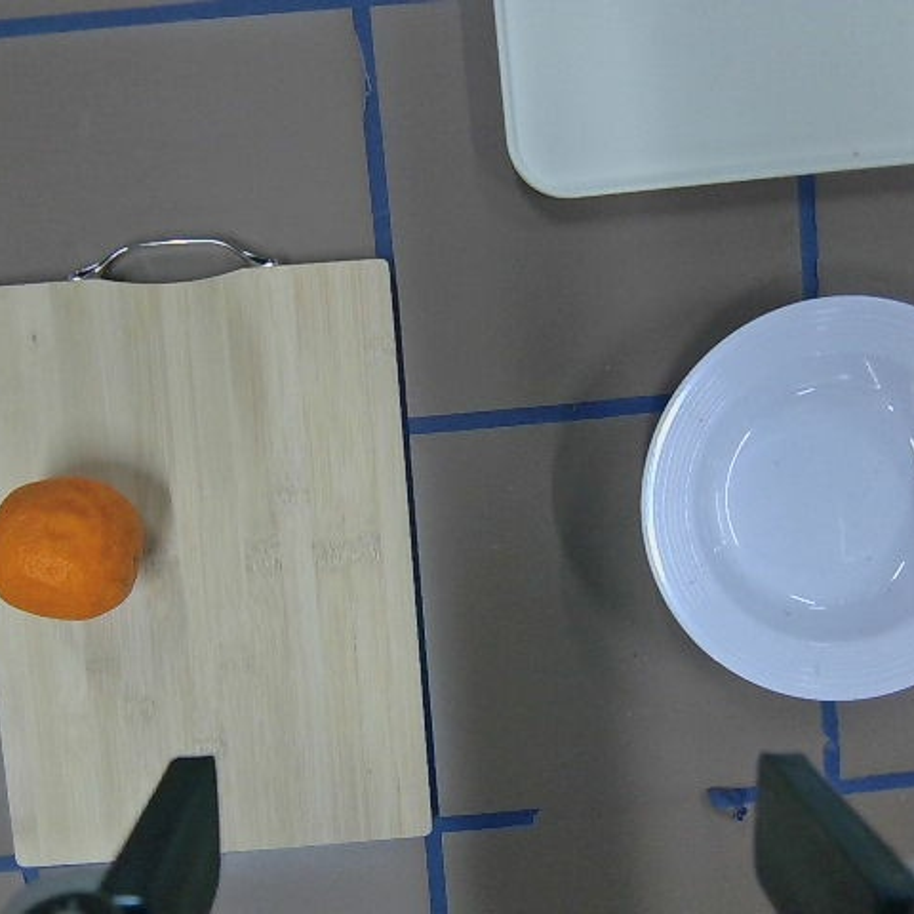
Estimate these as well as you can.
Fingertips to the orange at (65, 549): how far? ~0.323 metres
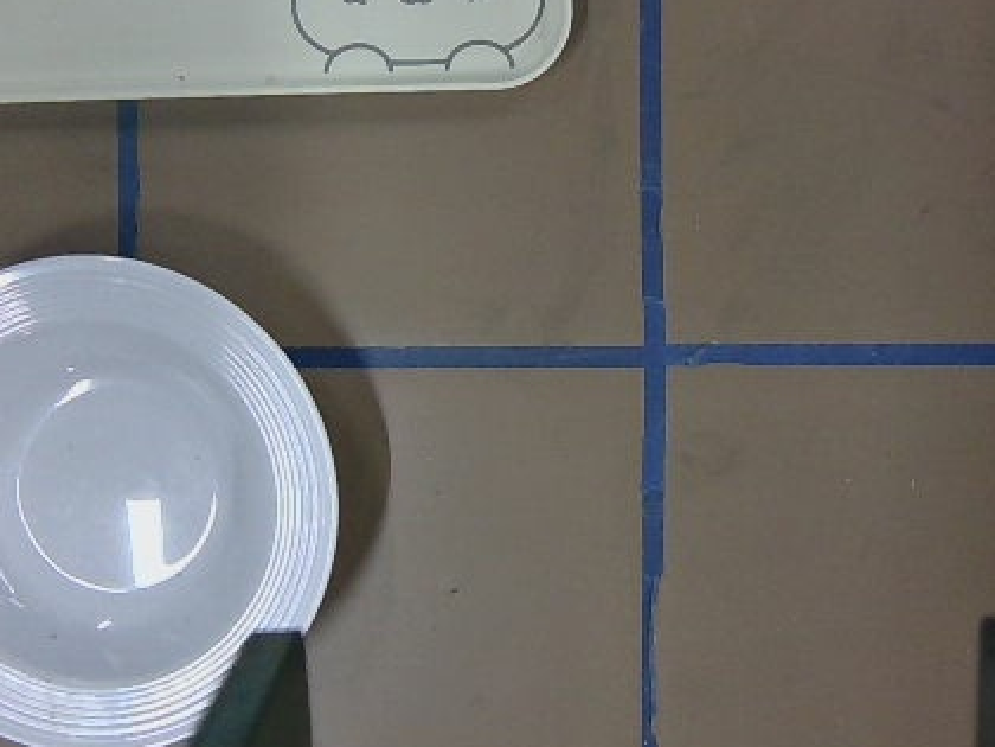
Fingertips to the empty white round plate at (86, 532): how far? ~0.425 metres
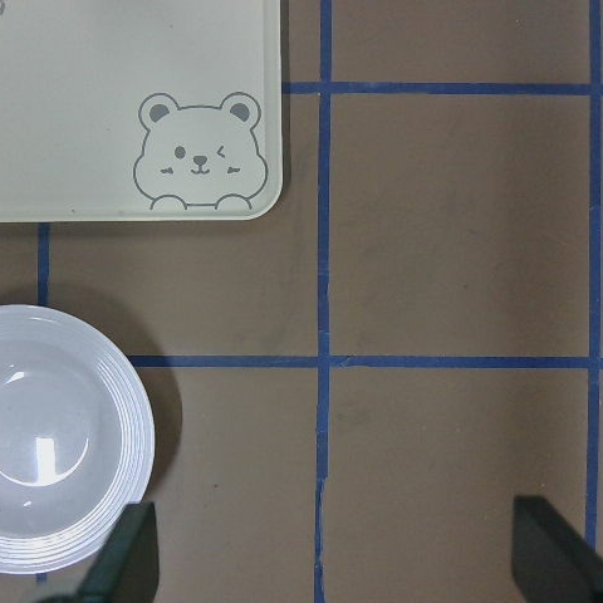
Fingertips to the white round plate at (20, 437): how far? ~0.425 metres
